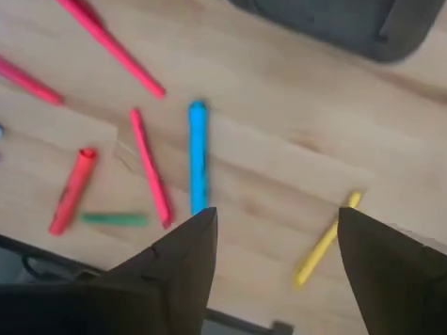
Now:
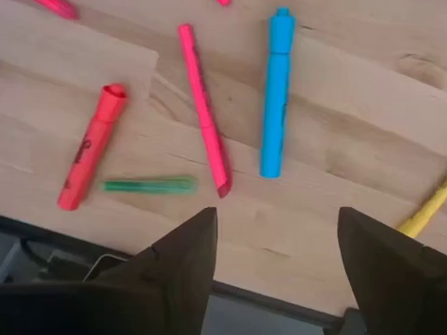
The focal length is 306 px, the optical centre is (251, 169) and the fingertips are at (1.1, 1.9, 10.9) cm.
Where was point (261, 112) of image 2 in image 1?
[188, 167]
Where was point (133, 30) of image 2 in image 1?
[100, 112]
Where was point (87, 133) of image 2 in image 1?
[68, 181]
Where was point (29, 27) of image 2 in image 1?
[31, 109]
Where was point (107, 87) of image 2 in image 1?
[82, 150]
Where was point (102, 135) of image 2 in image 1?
[79, 182]
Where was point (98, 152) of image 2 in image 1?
[77, 194]
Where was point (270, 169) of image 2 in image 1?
[196, 207]
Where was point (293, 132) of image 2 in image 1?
[215, 183]
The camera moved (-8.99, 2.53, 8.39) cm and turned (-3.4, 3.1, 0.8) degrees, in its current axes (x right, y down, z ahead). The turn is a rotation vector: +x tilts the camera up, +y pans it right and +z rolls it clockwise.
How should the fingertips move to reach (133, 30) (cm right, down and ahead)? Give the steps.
Match in image 1: (100, 112)
Lens distortion: small
Without the rotation = (100, 112) rotated by (3.4, -3.1, -0.8) degrees = (76, 93)
Shift in y = 93 − 30 = 63 px
Pixels from centre = 93 − 169 = -76 px
Depth = (focal length × move down − pixels from centre × move ahead) ÷ shift = (306 × 2.53 − (-76) × 8.39) ÷ 63 = (774.18 − (-637.64)) ÷ 63 = 1411.82 ÷ 63 = 22.4 cm
Right of the camera = (x − centre x) × depth ÷ focal length = (133 − 251) × 22.4 ÷ 306 = -8.6 cm
Down from the camera = (y − centre y) × depth ÷ focal length = (30 − 169) × 22.4 ÷ 306 = -10.2 cm
Offset = (right, down, depth) − fingertips = (-8.6, -10.2, 22.4) − (1.1, 1.9, 10.9) = (-9.7, -12.1, 11.5) cm
Would the fingertips close on that exact spot? no
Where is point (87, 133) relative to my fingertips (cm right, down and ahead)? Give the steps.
Match in image 1: (68, 181)
Lens distortion: small
Without the rotation = (68, 181) rotated by (3.4, -3.1, -0.8) degrees = (45, 166)
Shift in x = 45 − 87 = -42 px
Pixels from centre = 45 − 251 = -206 px
Depth = (focal length × move right − pixels from centre × move ahead) ÷ shift = (306 × (-8.99) − (-206) × 8.39) ÷ (-42) = (-2750.94 − (-1728.34)) ÷ (-42) = -1022.6 ÷ (-42) = 24.3 cm
Right of the camera = (x − centre x) × depth ÷ focal length = (87 − 251) × 24.3 ÷ 306 = -13.0 cm
Down from the camera = (y − centre y) × depth ÷ focal length = (133 − 169) × 24.3 ÷ 306 = -2.9 cm
Offset = (right, down, depth) − fingertips = (-13.0, -2.9, 24.3) − (1.1, 1.9, 10.9) = (-14.1, -4.8, 13.4) cm
Would the fingertips close on that exact spot? no
